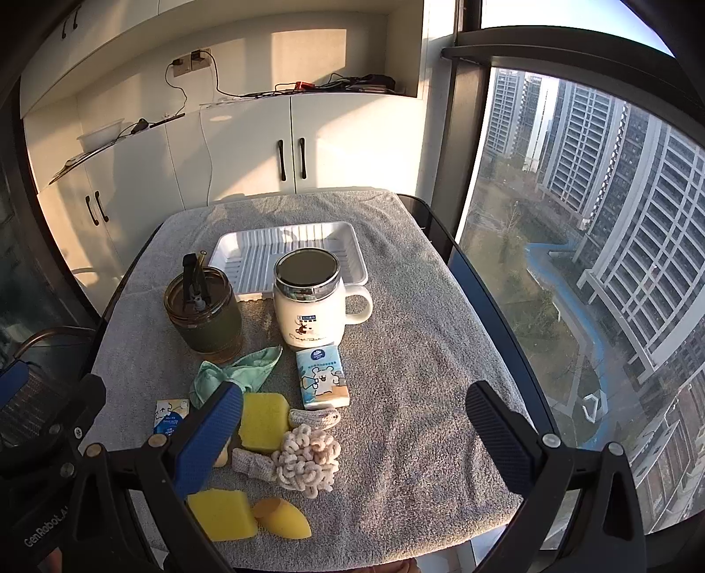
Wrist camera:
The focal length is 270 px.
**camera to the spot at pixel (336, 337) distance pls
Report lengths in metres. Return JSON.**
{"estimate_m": 0.344}

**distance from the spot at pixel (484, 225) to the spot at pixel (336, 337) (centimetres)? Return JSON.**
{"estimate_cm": 83.7}

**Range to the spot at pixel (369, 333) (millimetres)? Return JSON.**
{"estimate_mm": 380}

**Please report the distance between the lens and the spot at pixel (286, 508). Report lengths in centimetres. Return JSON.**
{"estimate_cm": 19.1}

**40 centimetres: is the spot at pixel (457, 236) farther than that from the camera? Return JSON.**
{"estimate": true}

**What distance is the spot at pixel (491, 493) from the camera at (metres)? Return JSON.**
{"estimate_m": 0.223}

